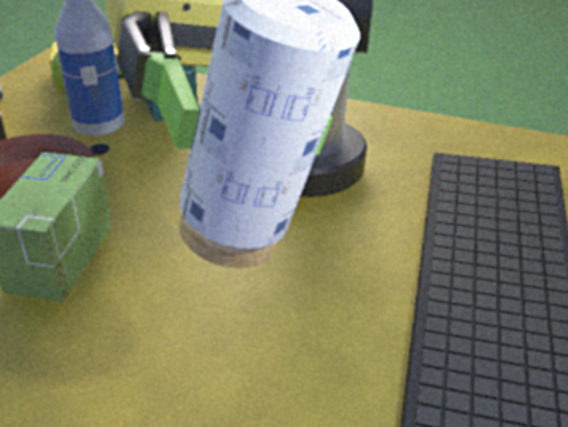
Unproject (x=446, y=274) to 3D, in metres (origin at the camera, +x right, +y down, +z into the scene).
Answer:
(0.141, 0.055, 0.598)

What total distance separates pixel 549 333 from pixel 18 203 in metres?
0.457

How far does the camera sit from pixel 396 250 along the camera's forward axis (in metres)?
0.651

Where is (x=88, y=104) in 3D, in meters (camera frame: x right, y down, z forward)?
(-0.241, -0.134, 0.806)

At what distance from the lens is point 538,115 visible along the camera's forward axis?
2.297 m

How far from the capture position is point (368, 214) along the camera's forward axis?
2.297 feet

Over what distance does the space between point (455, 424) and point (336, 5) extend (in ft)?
0.969

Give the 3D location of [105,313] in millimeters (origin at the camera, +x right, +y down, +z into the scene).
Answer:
(-158, 88, 568)

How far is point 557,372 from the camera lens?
511 mm

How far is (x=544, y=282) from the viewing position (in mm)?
597

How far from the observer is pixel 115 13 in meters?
0.424

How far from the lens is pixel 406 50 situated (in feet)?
8.991

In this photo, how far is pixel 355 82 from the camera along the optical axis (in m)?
2.503

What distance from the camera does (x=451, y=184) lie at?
0.718 m

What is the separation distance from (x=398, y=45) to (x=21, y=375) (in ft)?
8.191
